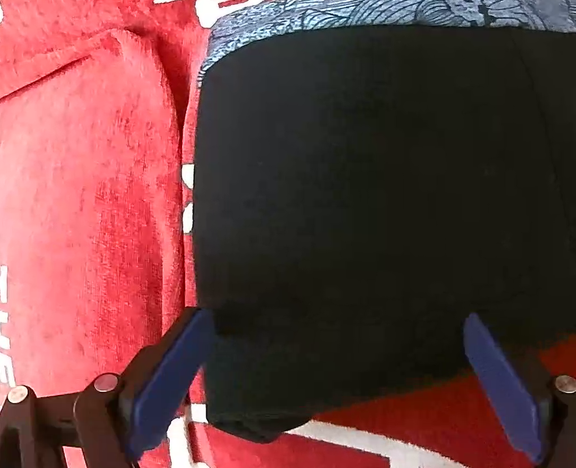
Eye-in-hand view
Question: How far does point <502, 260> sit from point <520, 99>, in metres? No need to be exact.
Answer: I get 0.08 m.

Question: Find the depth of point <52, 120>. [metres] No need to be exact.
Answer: Depth: 0.25 m.

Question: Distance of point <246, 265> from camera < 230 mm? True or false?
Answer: true

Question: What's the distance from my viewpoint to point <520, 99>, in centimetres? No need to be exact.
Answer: Looks like 13 cm.

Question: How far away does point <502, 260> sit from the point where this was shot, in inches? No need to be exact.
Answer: It's 5 in away.

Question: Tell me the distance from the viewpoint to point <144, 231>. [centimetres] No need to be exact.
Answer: About 24 cm.

